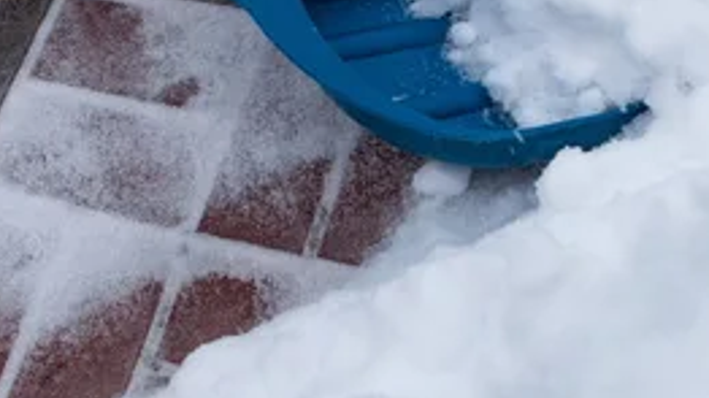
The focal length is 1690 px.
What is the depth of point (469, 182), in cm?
130.1
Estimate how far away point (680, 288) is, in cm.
105.2
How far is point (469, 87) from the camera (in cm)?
127.1
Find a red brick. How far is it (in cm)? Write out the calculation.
Location: (150, 50)
Opposite edges: (47, 44), (261, 47)
Size in pixels = √((261 − 47)² + (47 − 44)²) = 214 px
True size ≈ 18.1 cm
Depth = focal length × true size ÷ size in pixels = 1690 × 18.1 ÷ 214 = 142.9 cm
